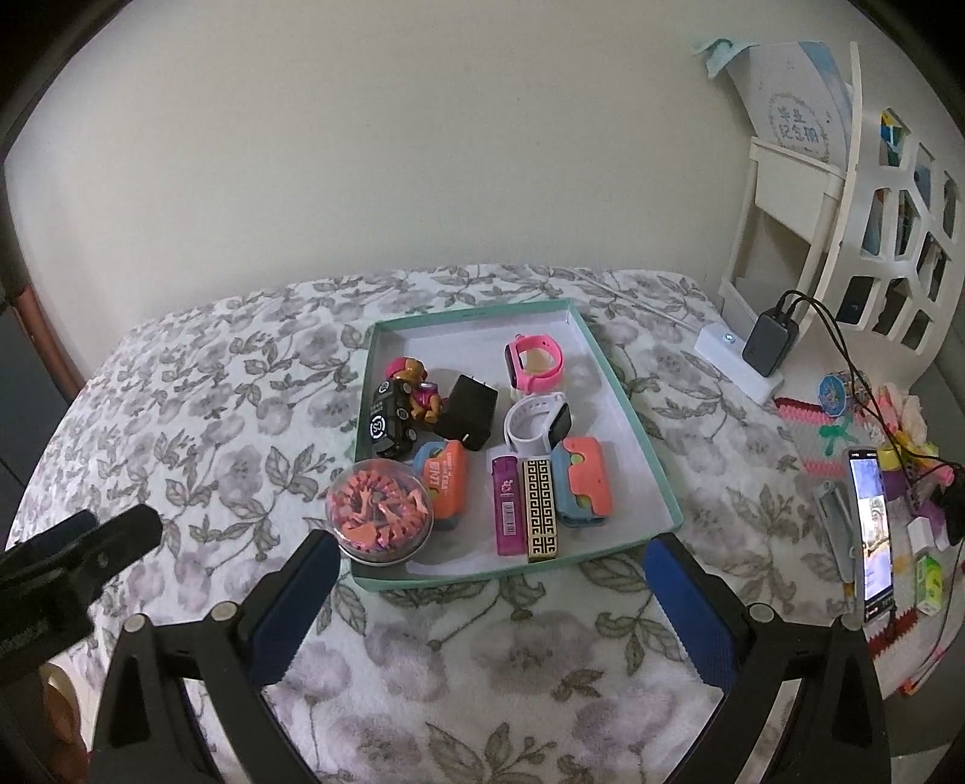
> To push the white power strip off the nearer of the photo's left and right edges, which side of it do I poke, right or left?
Left.
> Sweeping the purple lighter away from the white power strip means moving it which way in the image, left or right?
Left.
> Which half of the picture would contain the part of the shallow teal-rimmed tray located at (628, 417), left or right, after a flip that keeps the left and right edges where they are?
Right.
